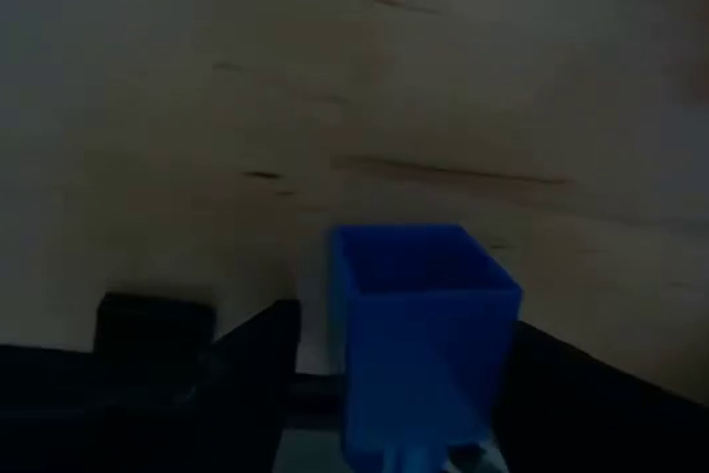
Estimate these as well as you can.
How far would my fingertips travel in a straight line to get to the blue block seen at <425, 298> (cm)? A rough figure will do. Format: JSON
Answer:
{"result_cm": 4}
